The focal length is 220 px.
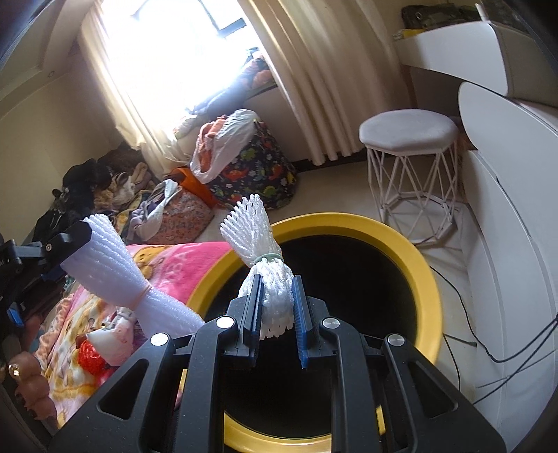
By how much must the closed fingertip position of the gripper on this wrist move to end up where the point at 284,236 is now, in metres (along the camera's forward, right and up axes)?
(0.153, 0.008, 0.026)

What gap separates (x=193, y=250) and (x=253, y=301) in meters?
0.332

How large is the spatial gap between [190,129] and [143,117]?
449mm

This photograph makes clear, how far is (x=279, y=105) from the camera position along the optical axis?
1179 millimetres

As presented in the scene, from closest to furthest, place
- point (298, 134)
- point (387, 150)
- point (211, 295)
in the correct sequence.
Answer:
point (211, 295), point (387, 150), point (298, 134)

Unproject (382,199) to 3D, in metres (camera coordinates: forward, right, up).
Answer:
(0.917, 0.490, 0.136)

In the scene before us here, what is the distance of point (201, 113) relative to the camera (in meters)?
1.405

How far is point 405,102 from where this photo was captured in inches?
33.98

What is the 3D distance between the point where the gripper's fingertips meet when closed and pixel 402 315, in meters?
0.137

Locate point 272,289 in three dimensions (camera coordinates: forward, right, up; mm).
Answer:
(124, -3, -36)

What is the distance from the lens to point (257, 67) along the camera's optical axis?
3.541ft

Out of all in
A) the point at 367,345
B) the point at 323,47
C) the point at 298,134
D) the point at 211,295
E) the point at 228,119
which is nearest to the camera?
the point at 367,345

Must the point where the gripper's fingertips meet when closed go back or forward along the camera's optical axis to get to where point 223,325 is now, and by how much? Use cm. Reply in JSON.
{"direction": "back", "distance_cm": 5.3}

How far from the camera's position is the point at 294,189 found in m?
1.365

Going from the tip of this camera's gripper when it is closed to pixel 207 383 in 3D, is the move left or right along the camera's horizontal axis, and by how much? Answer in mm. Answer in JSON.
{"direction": "left", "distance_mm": 21}

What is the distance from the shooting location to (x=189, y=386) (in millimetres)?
45

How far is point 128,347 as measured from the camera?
0.727 feet

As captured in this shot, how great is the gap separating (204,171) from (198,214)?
0.478 m

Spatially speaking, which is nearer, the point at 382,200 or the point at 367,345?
the point at 367,345

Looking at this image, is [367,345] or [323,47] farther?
[323,47]

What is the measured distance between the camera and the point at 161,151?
151.4 centimetres

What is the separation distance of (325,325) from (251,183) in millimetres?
1150

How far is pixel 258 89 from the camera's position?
3.836 feet

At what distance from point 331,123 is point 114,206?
5.847 feet

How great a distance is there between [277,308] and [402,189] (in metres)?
1.057

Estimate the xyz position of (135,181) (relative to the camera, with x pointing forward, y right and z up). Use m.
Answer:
(1.549, -1.255, 0.415)

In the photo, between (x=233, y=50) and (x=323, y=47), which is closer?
(x=323, y=47)
